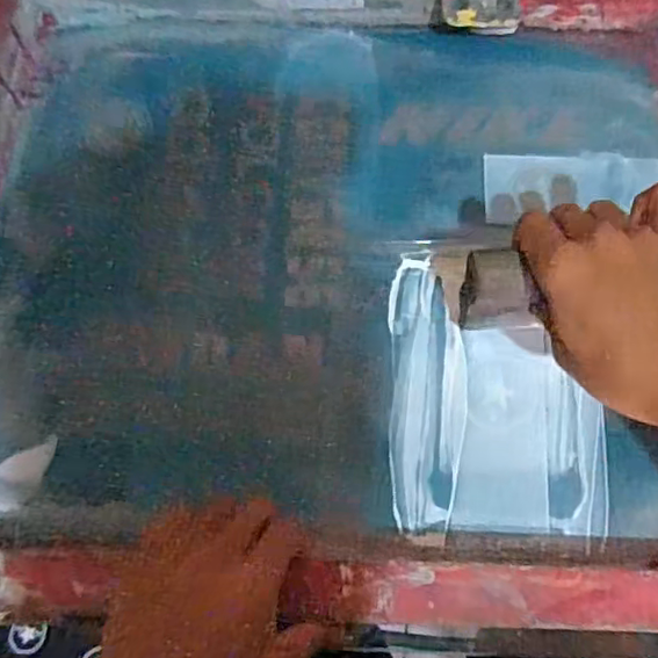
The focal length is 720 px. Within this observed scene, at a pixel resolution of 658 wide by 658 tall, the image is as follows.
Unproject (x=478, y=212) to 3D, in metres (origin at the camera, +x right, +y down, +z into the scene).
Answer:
(0.106, -0.082, 0.492)

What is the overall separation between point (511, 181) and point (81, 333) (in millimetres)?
310

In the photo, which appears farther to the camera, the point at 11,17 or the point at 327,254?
the point at 11,17

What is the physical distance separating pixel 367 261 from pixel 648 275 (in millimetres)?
214

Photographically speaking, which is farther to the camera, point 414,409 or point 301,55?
point 301,55

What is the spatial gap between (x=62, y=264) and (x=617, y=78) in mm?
424

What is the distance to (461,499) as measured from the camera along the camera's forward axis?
42.9cm

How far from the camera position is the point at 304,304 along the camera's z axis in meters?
0.486

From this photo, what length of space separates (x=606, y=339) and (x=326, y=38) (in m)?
0.358

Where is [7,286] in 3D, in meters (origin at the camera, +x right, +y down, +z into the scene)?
(-0.213, -0.030, 0.506)

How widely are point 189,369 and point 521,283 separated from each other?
0.226 m

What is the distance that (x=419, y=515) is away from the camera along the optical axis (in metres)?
0.429

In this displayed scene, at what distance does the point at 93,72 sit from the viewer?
1.828ft

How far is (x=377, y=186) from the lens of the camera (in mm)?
508

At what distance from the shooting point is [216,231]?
50.8 centimetres

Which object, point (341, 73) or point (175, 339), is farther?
point (341, 73)

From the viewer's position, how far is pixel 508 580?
14.87 inches

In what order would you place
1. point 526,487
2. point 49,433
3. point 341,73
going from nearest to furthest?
point 526,487 → point 49,433 → point 341,73

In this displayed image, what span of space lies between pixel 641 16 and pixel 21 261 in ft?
1.594

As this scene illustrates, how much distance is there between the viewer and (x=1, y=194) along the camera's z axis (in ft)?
1.709

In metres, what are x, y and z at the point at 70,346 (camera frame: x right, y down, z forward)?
(-0.167, 0.010, 0.490)

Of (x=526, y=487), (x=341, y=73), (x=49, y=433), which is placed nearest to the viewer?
(x=526, y=487)

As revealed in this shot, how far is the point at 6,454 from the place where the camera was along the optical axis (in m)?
0.468
